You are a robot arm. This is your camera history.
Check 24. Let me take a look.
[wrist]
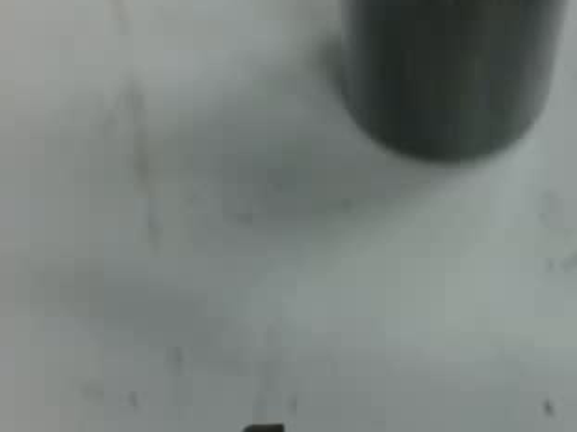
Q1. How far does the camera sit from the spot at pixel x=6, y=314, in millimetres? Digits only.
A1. 326

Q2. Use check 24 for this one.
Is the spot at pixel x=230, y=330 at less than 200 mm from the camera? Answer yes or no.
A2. no

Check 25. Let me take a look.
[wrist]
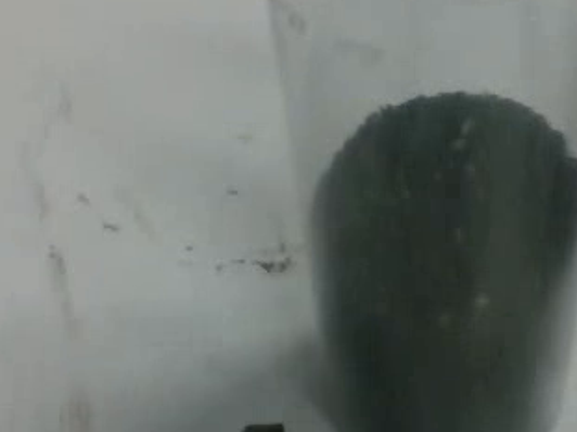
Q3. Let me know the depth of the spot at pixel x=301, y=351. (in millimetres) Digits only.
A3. 312

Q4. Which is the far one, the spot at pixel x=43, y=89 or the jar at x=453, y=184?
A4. spot at pixel x=43, y=89

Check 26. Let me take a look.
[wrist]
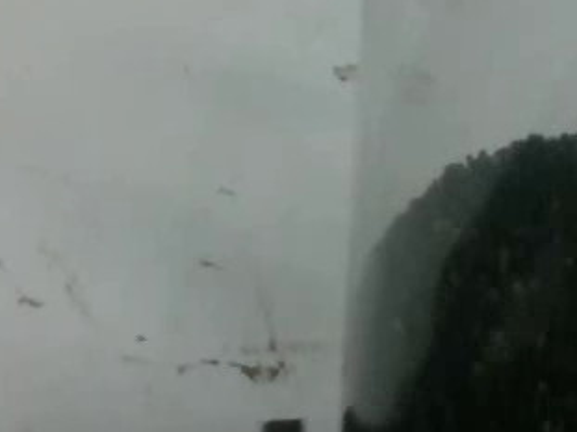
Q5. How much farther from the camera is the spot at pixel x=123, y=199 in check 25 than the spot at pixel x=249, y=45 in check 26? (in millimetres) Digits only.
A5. 48

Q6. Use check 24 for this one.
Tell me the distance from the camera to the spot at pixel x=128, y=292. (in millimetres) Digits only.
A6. 326

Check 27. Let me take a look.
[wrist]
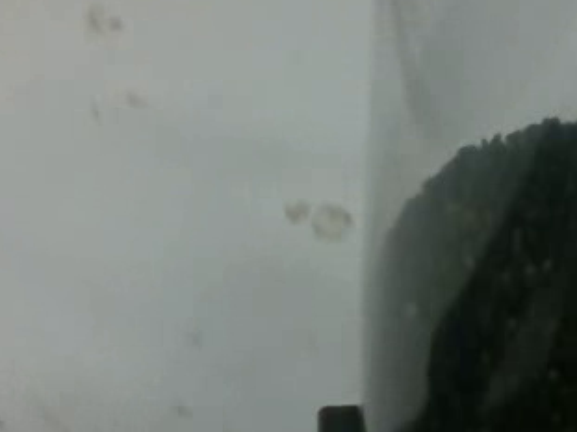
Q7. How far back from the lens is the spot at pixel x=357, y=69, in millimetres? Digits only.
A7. 377

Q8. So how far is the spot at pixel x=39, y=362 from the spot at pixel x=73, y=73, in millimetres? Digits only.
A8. 118

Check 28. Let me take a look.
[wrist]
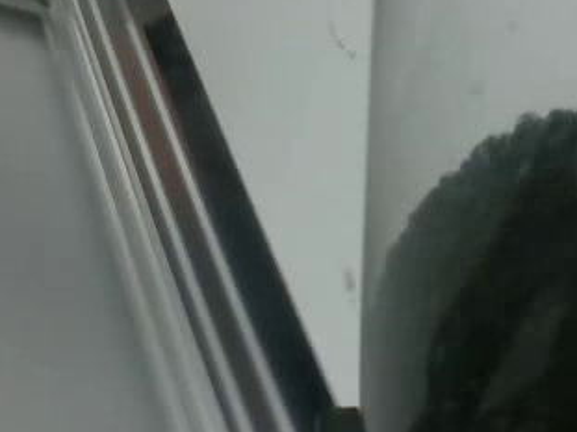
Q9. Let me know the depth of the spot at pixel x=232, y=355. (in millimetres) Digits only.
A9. 720

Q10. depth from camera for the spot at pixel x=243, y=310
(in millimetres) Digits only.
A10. 755

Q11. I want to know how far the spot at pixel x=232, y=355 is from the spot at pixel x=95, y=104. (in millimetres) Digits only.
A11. 259

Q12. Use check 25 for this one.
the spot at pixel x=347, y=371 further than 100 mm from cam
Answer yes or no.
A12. yes

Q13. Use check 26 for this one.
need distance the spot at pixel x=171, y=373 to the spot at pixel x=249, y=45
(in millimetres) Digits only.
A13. 109

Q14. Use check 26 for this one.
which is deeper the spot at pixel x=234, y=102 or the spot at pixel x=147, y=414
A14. spot at pixel x=234, y=102

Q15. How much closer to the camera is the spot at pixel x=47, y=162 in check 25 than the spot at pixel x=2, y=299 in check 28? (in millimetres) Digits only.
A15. 365

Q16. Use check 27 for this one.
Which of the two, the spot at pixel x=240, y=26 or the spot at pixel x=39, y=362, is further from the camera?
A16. spot at pixel x=240, y=26

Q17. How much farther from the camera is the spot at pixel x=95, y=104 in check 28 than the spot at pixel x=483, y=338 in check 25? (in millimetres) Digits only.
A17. 642

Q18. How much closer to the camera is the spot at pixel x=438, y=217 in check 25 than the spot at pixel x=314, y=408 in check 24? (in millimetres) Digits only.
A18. 99

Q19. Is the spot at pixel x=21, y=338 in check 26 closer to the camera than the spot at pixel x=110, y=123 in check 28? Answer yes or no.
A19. yes

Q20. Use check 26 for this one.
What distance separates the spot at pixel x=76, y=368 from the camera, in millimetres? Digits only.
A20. 234

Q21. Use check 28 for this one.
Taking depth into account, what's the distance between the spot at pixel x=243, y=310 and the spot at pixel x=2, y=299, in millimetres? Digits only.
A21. 155

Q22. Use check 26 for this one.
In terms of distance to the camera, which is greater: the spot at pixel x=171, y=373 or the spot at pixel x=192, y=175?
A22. spot at pixel x=192, y=175

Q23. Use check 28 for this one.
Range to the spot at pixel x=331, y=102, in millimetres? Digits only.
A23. 556

